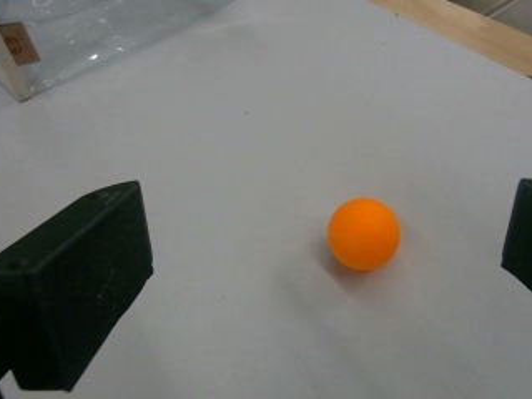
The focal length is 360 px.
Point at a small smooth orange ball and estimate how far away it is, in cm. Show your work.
Pixel: (363, 226)
Endpoints: (364, 198), (364, 270)
Span in pixels = 270 - 198 = 72 px
Physical span ≈ 3.8 cm
Distance from the camera = focal length × physical span / span in pixels = 360 × 3.8 / 72 = 19.0 cm
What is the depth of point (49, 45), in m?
0.351
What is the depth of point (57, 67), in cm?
33.0
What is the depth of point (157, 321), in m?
0.196
